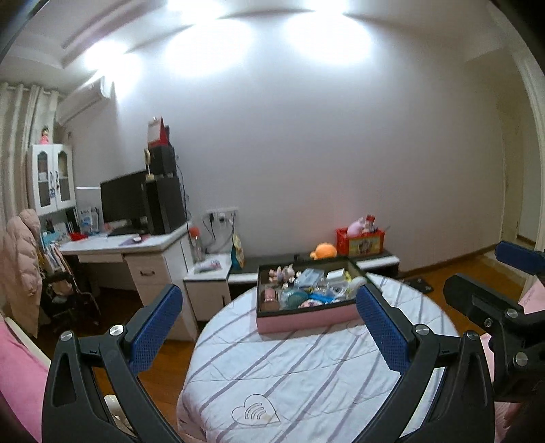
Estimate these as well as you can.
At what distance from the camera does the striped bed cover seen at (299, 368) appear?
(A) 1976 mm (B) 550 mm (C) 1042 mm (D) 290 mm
(D)
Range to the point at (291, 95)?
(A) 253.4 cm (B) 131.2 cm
(B)
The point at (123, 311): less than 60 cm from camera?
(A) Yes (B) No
(B)
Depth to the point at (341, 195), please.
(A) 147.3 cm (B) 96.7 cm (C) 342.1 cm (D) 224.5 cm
(A)
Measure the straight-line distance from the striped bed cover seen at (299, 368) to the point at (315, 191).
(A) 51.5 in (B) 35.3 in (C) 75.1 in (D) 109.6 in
(A)
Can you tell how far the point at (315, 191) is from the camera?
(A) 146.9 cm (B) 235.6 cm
(A)
